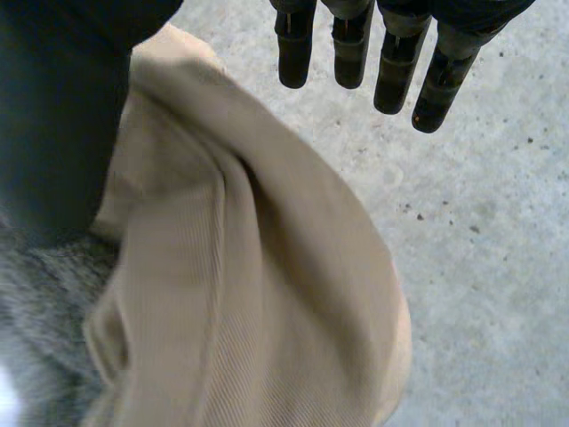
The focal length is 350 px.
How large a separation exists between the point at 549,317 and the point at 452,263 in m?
0.132

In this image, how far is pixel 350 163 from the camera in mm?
544

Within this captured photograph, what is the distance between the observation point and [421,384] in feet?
1.586

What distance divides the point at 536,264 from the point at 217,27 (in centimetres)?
63.6

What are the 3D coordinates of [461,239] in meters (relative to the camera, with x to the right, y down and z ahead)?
(0.254, 0.041, 0.490)

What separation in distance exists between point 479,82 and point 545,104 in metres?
0.091

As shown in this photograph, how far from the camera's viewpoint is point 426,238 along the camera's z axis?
0.503 meters

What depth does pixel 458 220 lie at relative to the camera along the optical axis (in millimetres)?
494

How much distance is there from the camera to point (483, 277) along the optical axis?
0.478m

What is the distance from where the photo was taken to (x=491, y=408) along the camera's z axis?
1.504 feet

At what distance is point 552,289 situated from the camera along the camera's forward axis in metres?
0.455

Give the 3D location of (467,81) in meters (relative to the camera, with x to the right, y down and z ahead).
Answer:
(0.274, -0.190, 0.512)

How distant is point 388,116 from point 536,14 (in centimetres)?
24.6

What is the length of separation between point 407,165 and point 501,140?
0.131 m

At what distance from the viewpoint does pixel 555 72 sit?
48.3cm

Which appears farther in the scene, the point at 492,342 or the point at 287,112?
the point at 287,112

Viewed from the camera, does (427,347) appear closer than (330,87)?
Yes

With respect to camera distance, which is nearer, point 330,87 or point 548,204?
point 548,204

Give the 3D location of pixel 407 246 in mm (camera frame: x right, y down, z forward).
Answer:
(183, 53, 508)

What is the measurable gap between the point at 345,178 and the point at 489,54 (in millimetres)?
274

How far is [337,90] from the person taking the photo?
56.2cm
